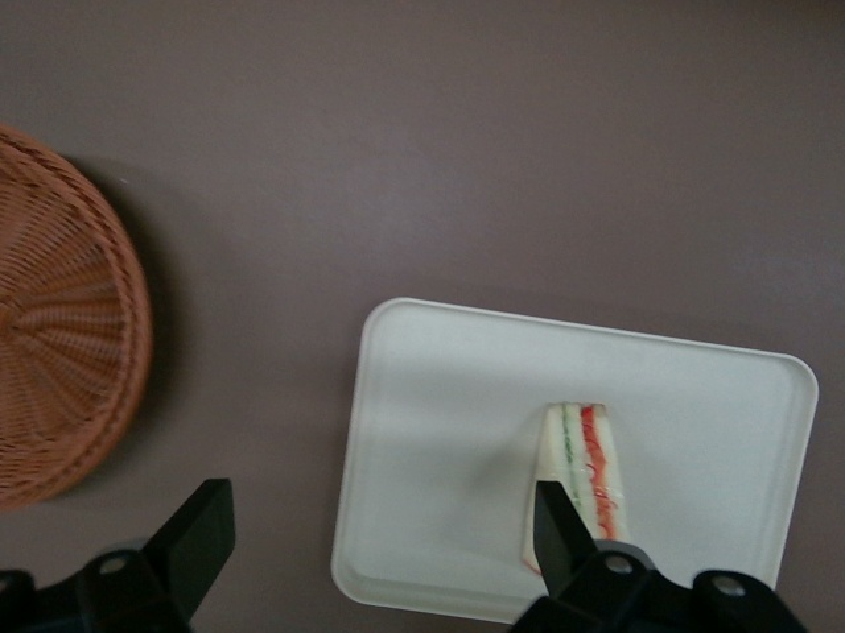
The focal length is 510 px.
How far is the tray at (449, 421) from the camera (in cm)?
43.3
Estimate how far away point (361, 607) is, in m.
0.447
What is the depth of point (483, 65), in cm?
40.4
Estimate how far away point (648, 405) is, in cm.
42.7
